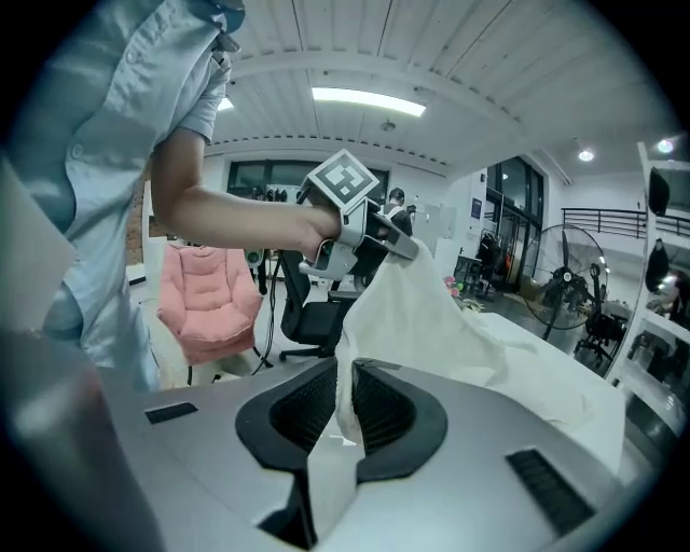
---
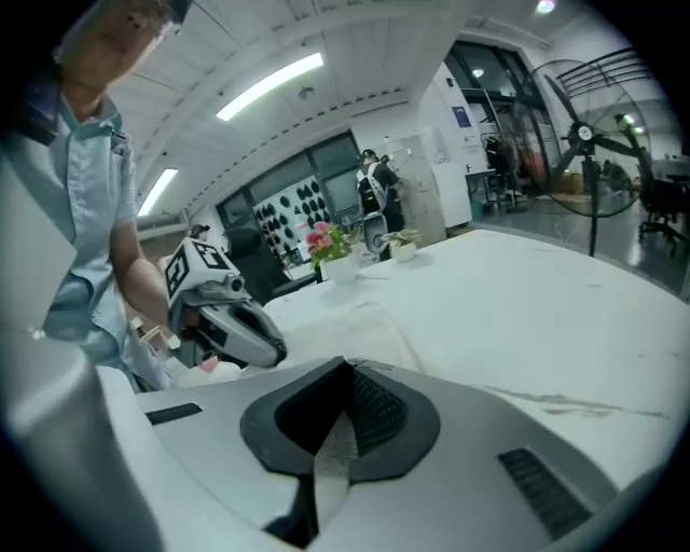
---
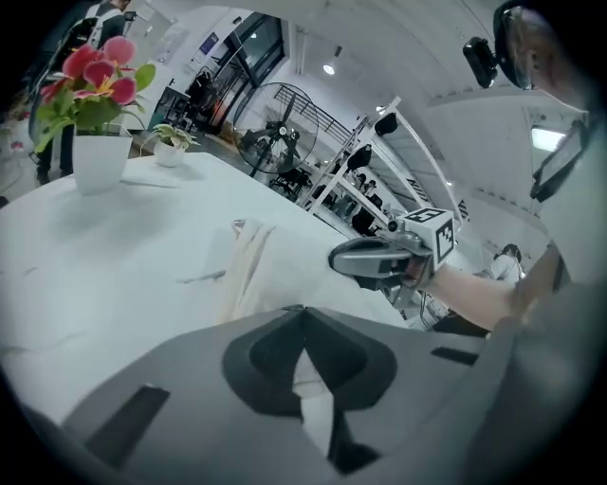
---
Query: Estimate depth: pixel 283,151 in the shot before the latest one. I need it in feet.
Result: The camera is 8.3 feet from pixel 283,151 in the shot before the latest one.
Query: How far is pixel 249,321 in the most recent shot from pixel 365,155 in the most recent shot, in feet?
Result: I get 4.3 feet.
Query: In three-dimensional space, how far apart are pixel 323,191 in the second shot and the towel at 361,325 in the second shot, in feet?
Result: I get 11.1 feet.
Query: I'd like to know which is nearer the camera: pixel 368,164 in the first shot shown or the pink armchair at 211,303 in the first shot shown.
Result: The nearer one is the pink armchair at 211,303 in the first shot shown.
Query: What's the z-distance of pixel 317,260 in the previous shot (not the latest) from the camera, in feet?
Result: Roughly 1.3 feet from the viewpoint.
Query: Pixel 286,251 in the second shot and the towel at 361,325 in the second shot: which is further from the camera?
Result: pixel 286,251 in the second shot
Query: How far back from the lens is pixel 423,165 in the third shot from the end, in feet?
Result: Depth: 8.9 feet.
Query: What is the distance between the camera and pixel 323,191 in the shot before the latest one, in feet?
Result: Close to 10.0 feet.
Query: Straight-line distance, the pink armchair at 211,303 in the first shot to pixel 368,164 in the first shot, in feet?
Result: Close to 11.5 feet.
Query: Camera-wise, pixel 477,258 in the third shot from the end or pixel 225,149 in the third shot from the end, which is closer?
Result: That's pixel 225,149 in the third shot from the end.
